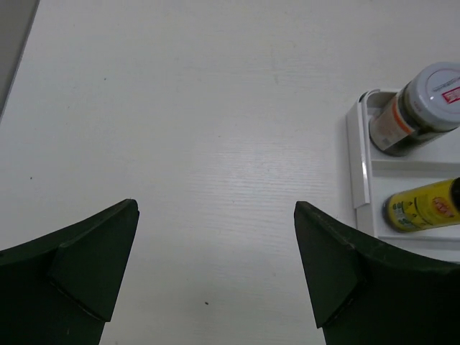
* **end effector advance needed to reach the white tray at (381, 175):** 12.7 centimetres
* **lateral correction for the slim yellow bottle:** Right
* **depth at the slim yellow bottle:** 24.3 centimetres
